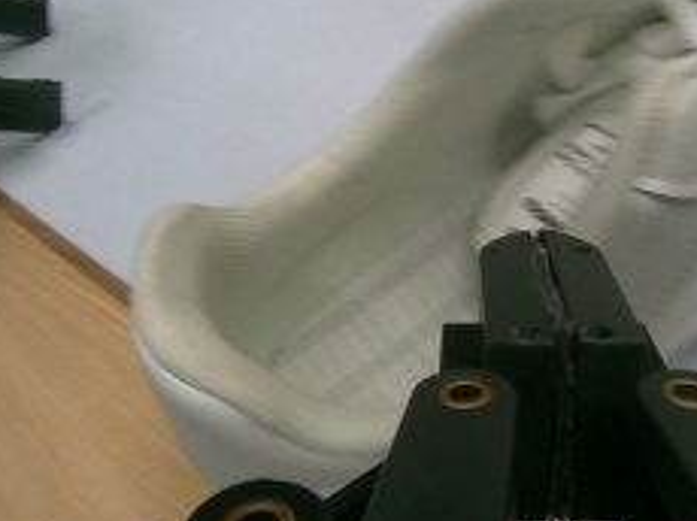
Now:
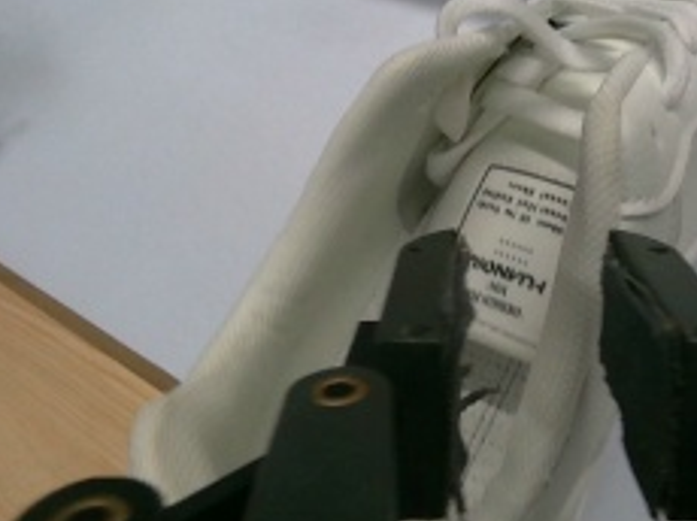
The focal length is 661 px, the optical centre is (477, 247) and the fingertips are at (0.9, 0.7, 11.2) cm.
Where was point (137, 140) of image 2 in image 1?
[218, 126]
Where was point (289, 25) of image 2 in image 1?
[375, 16]
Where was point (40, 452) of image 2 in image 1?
[106, 444]
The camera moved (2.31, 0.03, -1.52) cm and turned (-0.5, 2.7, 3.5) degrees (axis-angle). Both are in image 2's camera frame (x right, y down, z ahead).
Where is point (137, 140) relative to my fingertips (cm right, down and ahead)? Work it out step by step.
Match in image 1: (218, 126)
Lens distortion: small
Corrected for the turn = (218, 126) rotated by (0.5, -2.7, -3.5) degrees = (174, 135)
Shift in x = 174 - 137 = 37 px
Pixels from centre = 174 - 477 = -303 px
Depth = (focal length * move right - pixels from centre * move ahead) / shift = (661 * 2.31 - (-303) * (-1.52)) / 37 = (1526.91 - 460.56) / 37 = 1066.35 / 37 = 28.8 cm
Right of the camera = (x - centre x) * depth / focal length = (137 - 477) * 28.8 / 661 = -14.8 cm
Down from the camera = (y - centre y) * depth / focal length = (140 - 247) * 28.8 / 661 = -4.7 cm
Offset = (right, down, depth) - fingertips = (-14.8, -4.7, 28.8) - (0.9, 0.7, 11.2) = (-15.7, -5.4, 17.6) cm
Between the fingers? no
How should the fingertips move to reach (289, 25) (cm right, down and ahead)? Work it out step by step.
Match in image 1: (375, 16)
Lens distortion: small
Corrected for the turn = (375, 16) rotated by (0.5, -2.7, -3.5) degrees = (328, 15)
Shift in x = 328 - 289 = 39 px
Pixels from centre = 328 - 477 = -149 px
Depth = (focal length * move right - pixels from centre * move ahead) / shift = (661 * 2.31 - (-149) * (-1.52)) / 39 = (1526.91 - 226.48) / 39 = 1300.43 / 39 = 33.3 cm
Right of the camera = (x - centre x) * depth / focal length = (289 - 477) * 33.3 / 661 = -9.5 cm
Down from the camera = (y - centre y) * depth / focal length = (25 - 247) * 33.3 / 661 = -11.2 cm
Offset = (right, down, depth) - fingertips = (-9.5, -11.2, 33.3) - (0.9, 0.7, 11.2) = (-10.4, -11.9, 22.1) cm
Between the fingers? no
